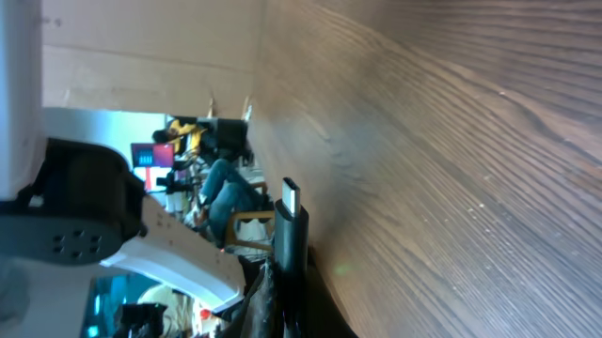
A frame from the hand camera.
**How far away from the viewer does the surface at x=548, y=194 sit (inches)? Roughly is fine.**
Around 8 in.

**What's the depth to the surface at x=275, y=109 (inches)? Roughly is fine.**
Around 27 in.

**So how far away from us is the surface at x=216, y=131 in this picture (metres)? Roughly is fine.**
Around 3.49 m.

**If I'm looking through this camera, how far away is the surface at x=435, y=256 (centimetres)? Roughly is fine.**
Around 28 cm.

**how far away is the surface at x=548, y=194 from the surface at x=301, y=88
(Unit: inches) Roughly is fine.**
Around 16 in.

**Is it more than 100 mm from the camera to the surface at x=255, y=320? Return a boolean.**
False

